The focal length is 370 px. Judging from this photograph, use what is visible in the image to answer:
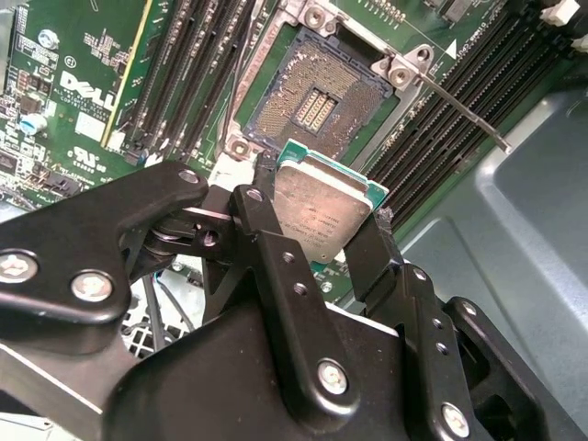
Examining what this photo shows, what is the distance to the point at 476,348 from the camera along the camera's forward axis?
4.13 inches

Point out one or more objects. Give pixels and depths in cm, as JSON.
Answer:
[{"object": "glossy green motherboard", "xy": [82, 82], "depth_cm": 17.4}, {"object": "cpu", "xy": [317, 216], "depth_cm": 15.3}, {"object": "slim bare-metal locking lever", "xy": [482, 124], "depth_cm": 12.3}]

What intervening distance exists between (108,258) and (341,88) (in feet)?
0.45

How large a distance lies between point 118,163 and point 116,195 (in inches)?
5.02

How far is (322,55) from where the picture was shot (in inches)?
6.42

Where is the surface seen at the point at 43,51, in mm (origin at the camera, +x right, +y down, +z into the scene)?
(-115, -76, 166)

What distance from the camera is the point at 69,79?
0.567 ft

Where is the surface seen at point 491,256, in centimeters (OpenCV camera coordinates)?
(9.0, 1.8, 16.4)

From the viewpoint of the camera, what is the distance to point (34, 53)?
16.6cm

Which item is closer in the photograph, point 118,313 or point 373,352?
point 118,313

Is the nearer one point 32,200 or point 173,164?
point 173,164

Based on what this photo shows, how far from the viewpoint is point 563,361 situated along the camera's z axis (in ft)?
0.39

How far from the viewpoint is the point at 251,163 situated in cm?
19.0

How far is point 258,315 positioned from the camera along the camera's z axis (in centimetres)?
7.6

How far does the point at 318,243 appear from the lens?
0.522 ft

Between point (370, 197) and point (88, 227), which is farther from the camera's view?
point (370, 197)

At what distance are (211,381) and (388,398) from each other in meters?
0.04

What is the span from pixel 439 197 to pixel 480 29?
0.285 feet
